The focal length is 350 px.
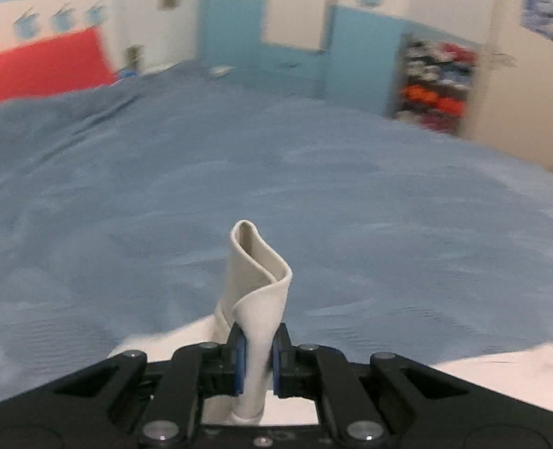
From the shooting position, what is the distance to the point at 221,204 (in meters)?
0.55

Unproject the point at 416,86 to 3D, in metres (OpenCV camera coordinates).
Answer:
(0.944, -0.938, 2.067)

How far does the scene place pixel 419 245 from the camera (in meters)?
0.51

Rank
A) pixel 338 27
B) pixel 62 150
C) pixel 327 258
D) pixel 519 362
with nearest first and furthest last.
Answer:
pixel 519 362
pixel 327 258
pixel 62 150
pixel 338 27

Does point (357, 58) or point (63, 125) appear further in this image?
point (357, 58)

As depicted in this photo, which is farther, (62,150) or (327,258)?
(62,150)

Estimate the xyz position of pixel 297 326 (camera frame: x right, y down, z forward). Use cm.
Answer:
(2.4, 11.1, 36.7)

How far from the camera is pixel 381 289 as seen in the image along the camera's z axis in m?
0.43

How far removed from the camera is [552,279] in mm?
462

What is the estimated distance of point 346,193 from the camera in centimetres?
62.2

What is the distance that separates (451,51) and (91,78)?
2130 mm

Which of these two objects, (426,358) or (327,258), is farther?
(327,258)

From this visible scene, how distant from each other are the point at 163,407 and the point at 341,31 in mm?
2037

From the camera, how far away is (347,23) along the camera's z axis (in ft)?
5.50

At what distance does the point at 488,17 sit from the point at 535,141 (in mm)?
993

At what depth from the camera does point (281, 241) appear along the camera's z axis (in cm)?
48.9

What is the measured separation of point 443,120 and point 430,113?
0.10m

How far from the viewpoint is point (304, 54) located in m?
1.83

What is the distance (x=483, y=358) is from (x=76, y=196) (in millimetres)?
661

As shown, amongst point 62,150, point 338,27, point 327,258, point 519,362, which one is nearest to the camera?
point 519,362

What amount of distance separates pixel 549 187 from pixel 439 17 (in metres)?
1.75

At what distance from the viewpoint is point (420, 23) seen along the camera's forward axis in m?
1.94

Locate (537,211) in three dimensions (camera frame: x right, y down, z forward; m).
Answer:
(0.611, -0.043, 0.641)
